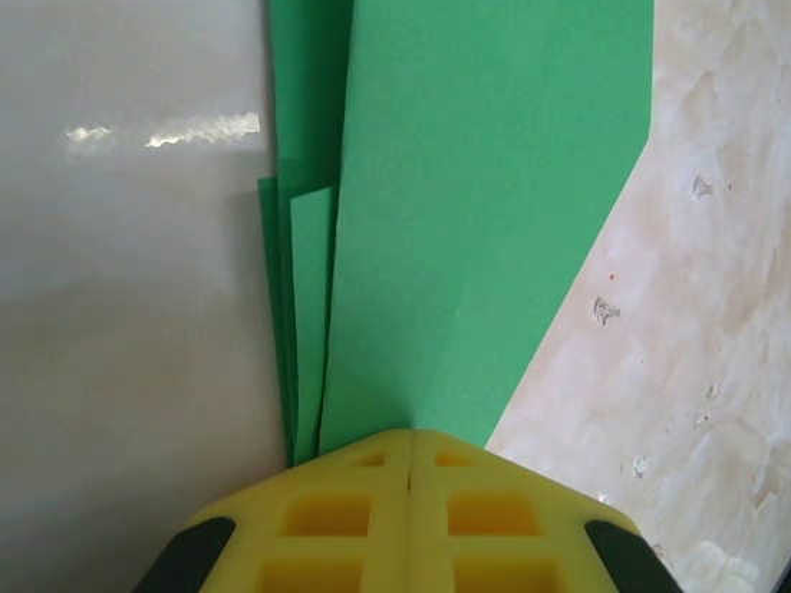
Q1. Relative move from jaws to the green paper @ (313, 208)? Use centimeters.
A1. Left: 1.2 cm / up: 4.5 cm / back: 0.1 cm.

